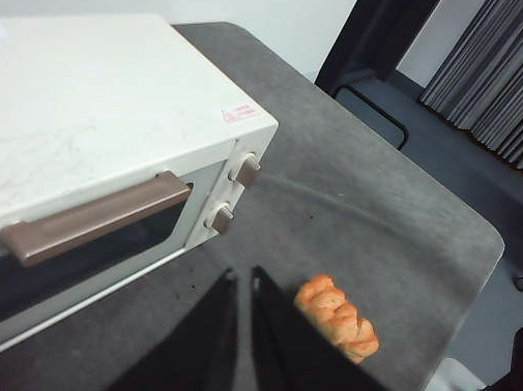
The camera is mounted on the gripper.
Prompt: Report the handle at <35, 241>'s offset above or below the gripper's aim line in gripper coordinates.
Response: down 68 mm

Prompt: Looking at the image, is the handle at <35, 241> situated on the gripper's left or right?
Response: left

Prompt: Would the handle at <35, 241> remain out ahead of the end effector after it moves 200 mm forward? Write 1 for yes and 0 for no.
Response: 0

